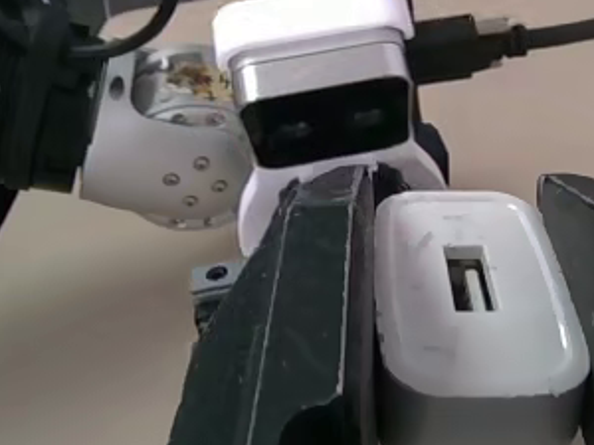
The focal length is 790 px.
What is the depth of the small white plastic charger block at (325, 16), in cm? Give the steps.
Physical size ≈ 4.7 cm
Edge pixels: (214, 35), (406, 4)
Size in pixels = √((406 - 214)² + (35 - 4)²) = 194 px
Distance from the camera = focal length × physical size / size in pixels = 790 × 4.7 / 194 = 19.1 cm
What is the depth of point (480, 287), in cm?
8.8
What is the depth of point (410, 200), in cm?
10.4
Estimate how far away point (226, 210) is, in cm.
28.2
